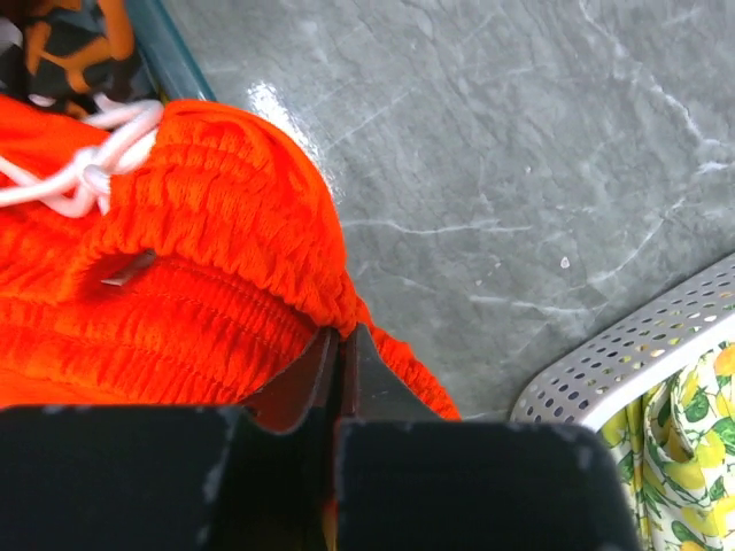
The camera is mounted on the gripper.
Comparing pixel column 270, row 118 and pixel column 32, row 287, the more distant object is pixel column 270, row 118.
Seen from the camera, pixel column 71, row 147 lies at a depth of 15.7 cm.
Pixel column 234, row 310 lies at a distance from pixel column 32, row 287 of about 6.7 cm.
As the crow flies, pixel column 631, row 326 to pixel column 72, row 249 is 28.6 cm.
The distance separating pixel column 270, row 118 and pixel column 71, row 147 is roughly 10.7 cm.
